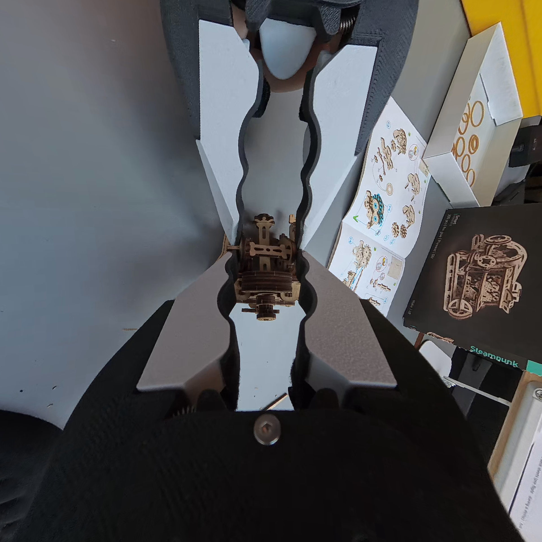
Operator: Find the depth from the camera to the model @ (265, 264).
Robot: 150 mm
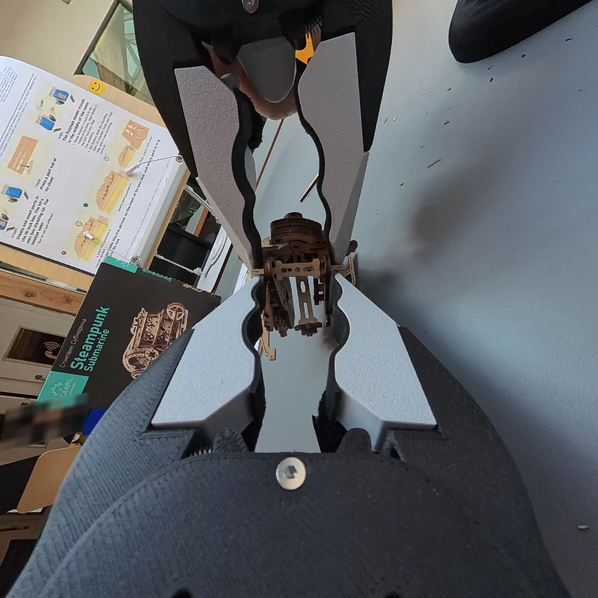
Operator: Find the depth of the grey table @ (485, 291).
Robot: 111 mm
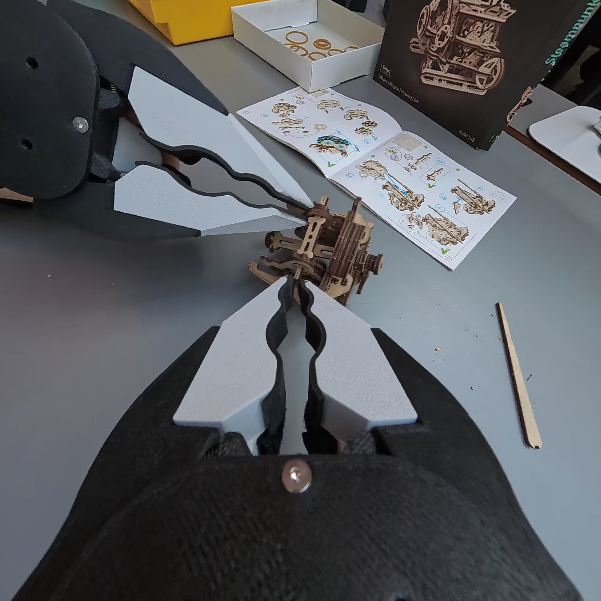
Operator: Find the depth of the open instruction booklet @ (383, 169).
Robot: 274 mm
